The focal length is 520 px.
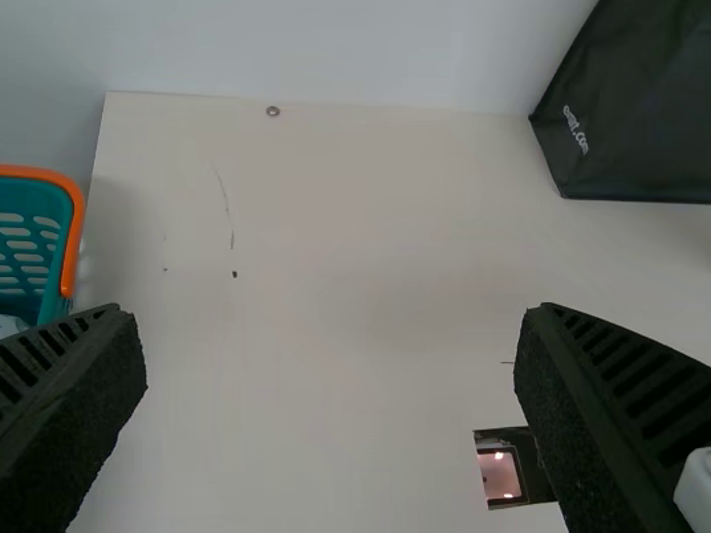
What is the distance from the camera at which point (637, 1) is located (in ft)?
1.51

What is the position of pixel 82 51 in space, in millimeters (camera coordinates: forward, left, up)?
(497, 260, 206)

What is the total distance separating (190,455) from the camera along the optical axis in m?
0.37

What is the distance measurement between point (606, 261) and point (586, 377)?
1.628ft

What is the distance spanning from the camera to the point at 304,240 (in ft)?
1.58

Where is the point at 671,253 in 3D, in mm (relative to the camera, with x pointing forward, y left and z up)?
(554, -345, 14)

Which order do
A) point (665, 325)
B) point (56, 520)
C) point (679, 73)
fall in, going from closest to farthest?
point (56, 520), point (679, 73), point (665, 325)

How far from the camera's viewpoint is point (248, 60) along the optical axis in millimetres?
525

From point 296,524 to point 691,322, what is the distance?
1.403 ft

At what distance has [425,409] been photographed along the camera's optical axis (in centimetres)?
41.6

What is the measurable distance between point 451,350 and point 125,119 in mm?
389

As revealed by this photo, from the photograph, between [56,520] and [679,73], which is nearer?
[56,520]

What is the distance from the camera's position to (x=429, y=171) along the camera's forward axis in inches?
21.81

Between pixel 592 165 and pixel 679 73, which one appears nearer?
pixel 679 73

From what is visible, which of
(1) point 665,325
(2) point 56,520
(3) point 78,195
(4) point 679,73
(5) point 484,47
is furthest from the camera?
(5) point 484,47

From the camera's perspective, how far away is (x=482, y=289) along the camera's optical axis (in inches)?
19.15

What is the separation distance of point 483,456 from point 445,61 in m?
0.40

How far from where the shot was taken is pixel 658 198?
58.7cm

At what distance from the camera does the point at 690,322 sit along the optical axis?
0.51 m

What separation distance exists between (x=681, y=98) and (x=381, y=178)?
0.947ft

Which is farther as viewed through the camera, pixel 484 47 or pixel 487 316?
pixel 484 47

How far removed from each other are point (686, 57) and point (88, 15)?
0.53 meters

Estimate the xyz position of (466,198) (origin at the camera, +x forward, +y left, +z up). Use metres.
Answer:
(0.543, -0.116, 0.072)
